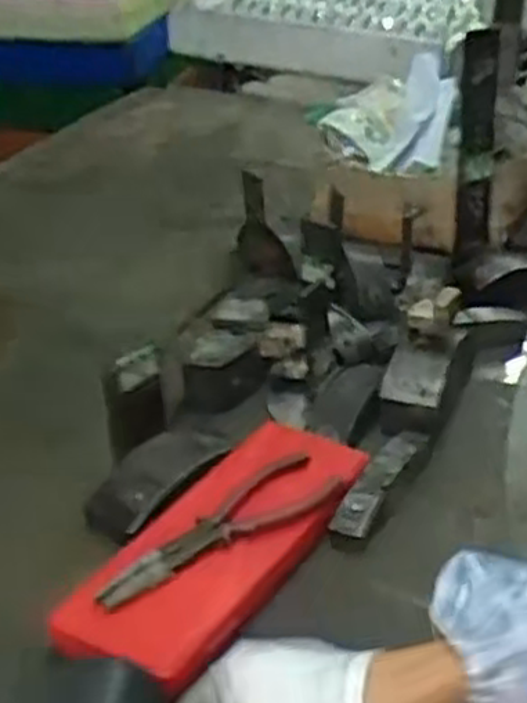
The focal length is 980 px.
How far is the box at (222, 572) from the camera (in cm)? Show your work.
Edges: (109, 657), (328, 437)
Physical span ≈ 21.6 cm
Apparent span = √((328 − 109)² + (657 − 437)²) = 310 px
Distance = focal length × physical span ÷ apparent span = 980 × 21.6 ÷ 310 = 68.3 cm
